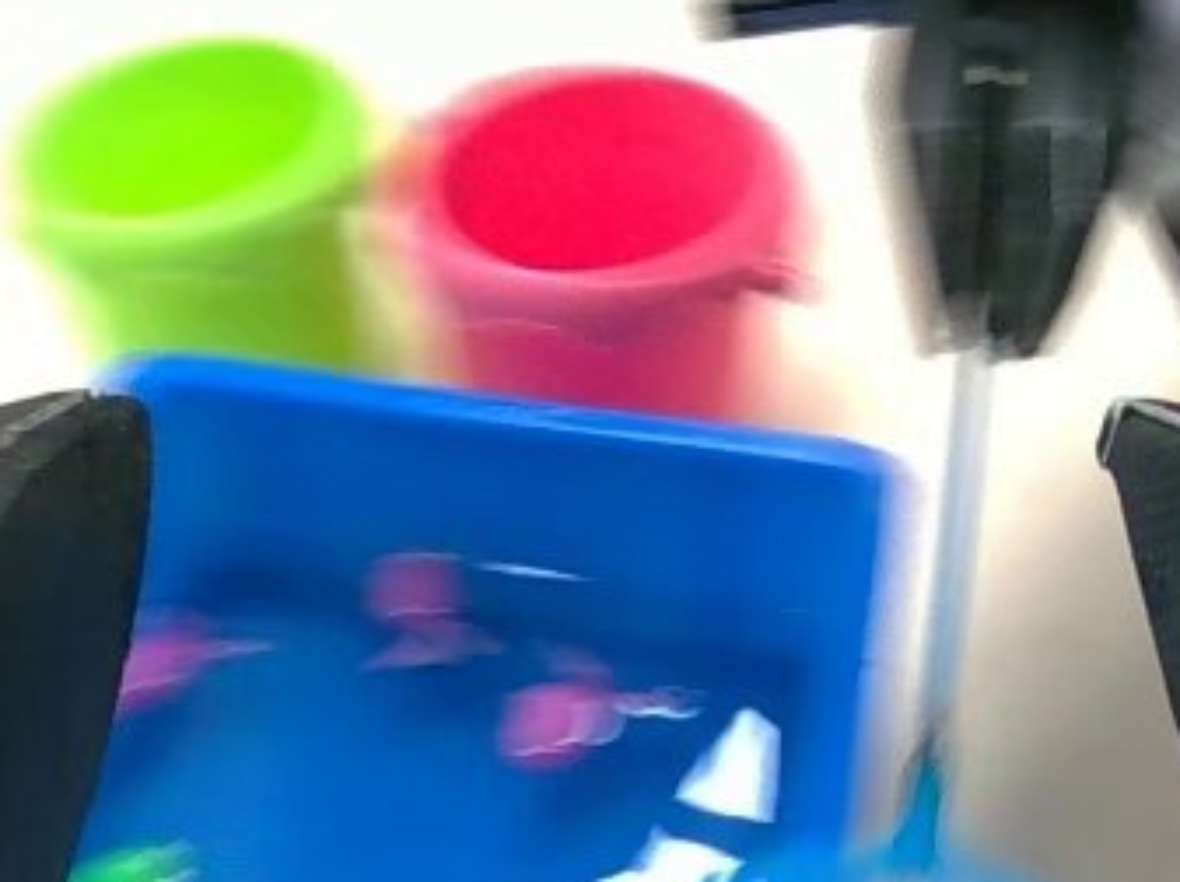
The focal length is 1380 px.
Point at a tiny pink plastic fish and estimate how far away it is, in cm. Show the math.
Location: (411, 593)
Opposite edges: (428, 556), (434, 664)
Apparent span = √((434 - 428)² + (664 - 556)²) = 108 px
Real span ≈ 2.7 cm
Distance = focal length × real span / apparent span = 1380 × 2.7 / 108 = 34.5 cm
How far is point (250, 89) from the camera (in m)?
0.398
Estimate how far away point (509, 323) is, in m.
0.330
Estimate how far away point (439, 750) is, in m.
0.316
